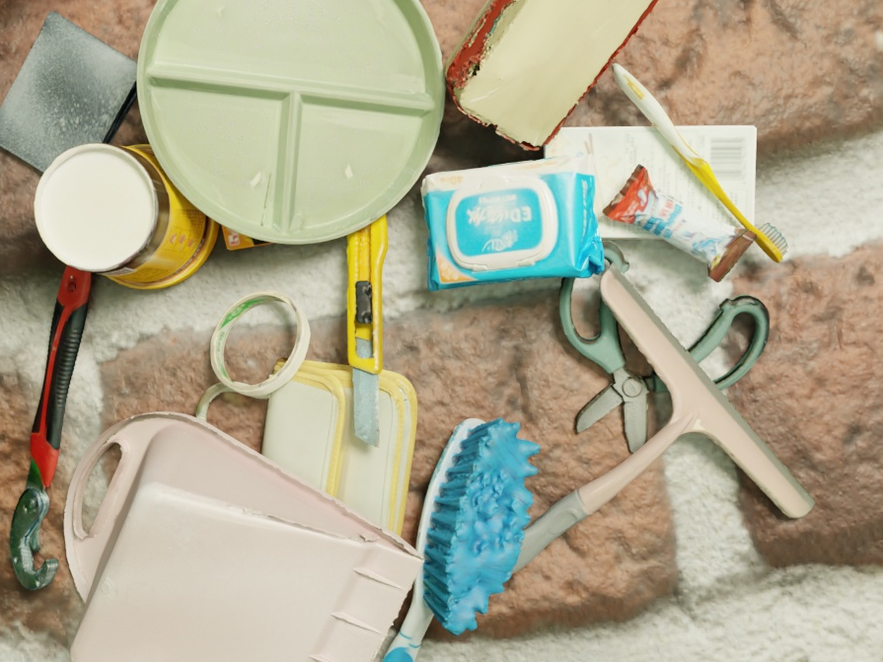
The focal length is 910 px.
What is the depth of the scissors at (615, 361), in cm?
69.7
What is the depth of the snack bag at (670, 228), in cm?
66.7
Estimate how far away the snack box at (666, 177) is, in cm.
69.4
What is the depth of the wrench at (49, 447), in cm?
75.4
